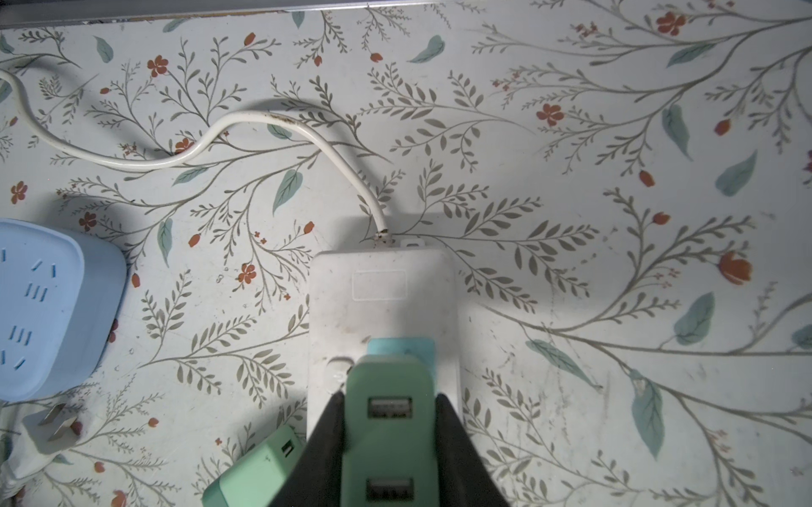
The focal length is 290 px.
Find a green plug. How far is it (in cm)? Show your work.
Position in the image: (389, 407)
Endpoints: (345, 430), (434, 430)
Size in pixels = 434 - 345 = 89 px
Physical size: about 2.5 cm
Depth = focal length * physical size / size in pixels = 290 * 2.5 / 89 = 8.1 cm
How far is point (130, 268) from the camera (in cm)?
20.4
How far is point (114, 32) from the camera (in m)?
0.242
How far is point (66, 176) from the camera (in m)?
0.224
